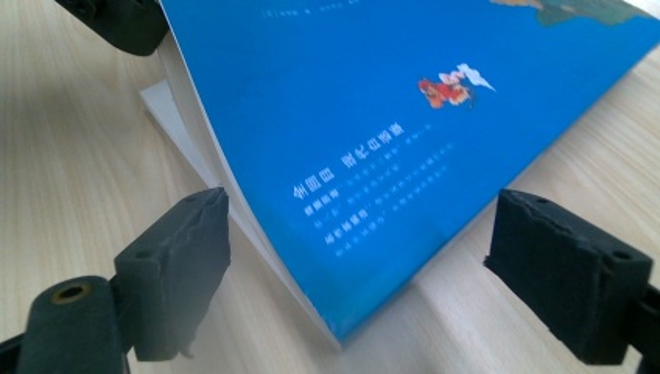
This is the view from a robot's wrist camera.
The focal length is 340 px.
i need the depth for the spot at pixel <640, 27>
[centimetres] Around 20.4 cm
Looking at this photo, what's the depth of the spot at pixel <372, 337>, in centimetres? Around 13.4 cm
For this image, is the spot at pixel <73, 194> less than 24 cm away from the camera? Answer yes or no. Yes
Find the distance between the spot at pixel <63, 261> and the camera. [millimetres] Around 155 mm
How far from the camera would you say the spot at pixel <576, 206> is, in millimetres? Around 160 mm
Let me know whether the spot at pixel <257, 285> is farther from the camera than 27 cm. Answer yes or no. No
